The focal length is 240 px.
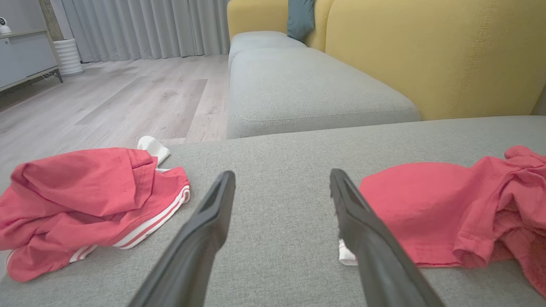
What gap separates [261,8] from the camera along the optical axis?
8.400 feet

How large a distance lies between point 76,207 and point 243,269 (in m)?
0.19

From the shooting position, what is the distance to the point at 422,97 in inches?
28.68

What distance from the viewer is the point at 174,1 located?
10.456ft

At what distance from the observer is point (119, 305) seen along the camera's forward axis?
0.683 feet

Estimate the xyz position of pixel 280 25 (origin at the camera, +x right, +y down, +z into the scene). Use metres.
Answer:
(0.082, -1.385, 2.627)

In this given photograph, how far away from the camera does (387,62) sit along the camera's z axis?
0.90m

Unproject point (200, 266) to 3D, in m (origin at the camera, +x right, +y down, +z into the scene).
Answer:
(-0.021, 0.032, 0.069)

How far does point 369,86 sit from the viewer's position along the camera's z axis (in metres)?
0.77

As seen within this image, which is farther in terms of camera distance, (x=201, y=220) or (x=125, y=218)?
(x=125, y=218)

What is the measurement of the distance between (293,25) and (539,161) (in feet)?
6.37

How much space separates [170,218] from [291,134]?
0.28 meters

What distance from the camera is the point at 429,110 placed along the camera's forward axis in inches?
28.08

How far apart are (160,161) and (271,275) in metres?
0.28

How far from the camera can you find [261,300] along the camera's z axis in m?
0.20

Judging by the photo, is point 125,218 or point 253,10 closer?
point 125,218

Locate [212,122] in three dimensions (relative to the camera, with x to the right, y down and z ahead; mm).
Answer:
(-362, -185, 1473)

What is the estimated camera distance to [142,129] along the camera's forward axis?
1.42 metres

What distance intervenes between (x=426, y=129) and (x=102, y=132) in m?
1.58

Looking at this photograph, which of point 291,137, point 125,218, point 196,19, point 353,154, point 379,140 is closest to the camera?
point 125,218

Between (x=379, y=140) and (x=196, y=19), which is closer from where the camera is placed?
(x=379, y=140)

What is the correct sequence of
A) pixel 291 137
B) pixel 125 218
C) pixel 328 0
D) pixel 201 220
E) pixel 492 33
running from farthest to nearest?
pixel 328 0
pixel 492 33
pixel 291 137
pixel 125 218
pixel 201 220

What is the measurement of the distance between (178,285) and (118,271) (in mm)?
233
